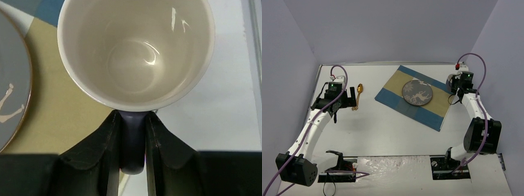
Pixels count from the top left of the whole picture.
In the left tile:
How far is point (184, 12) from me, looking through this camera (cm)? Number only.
13.2

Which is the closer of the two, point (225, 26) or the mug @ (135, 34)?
mug @ (135, 34)

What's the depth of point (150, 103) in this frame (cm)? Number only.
11.4

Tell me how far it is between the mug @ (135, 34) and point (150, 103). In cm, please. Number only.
6.9

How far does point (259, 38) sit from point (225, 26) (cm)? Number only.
5.2

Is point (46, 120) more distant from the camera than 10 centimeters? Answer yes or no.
yes

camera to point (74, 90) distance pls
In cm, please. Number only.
28.2

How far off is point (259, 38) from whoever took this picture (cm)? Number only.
30.6

